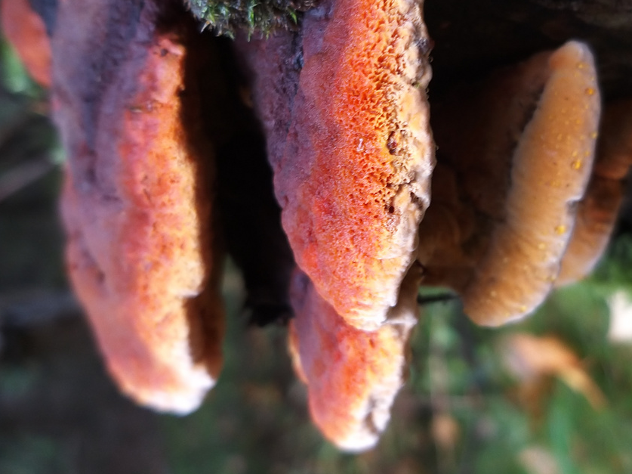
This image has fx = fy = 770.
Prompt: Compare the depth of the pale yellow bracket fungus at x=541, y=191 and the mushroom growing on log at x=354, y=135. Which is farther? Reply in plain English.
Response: As for the pale yellow bracket fungus at x=541, y=191 and the mushroom growing on log at x=354, y=135, the farther away is the pale yellow bracket fungus.

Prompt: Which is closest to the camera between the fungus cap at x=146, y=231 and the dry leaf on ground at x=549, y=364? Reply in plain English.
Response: The nearer to the camera, of the fungus cap at x=146, y=231 and the dry leaf on ground at x=549, y=364, is the fungus cap.

